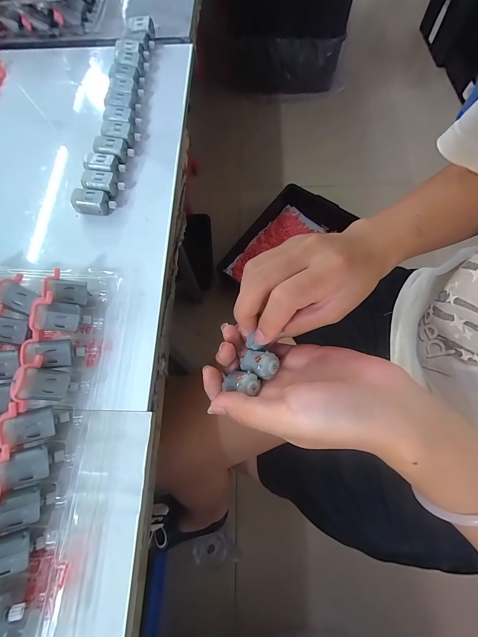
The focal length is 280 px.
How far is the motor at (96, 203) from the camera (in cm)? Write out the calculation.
Opposite edges: (70, 199), (116, 205)
True size ≈ 3.9 cm
Apparent size = √((116 − 70)² + (205 − 199)²) = 46 px
Distance = focal length × true size ÷ apparent size = 280 × 3.9 ÷ 46 = 23.7 cm
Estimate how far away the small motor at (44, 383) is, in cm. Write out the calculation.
Opposite edges: (11, 383), (70, 385)
True size ≈ 3.8 cm
Apparent size = √((70 − 11)² + (385 − 383)²) = 59 px
Distance = focal length × true size ÷ apparent size = 280 × 3.8 ÷ 59 = 18.0 cm
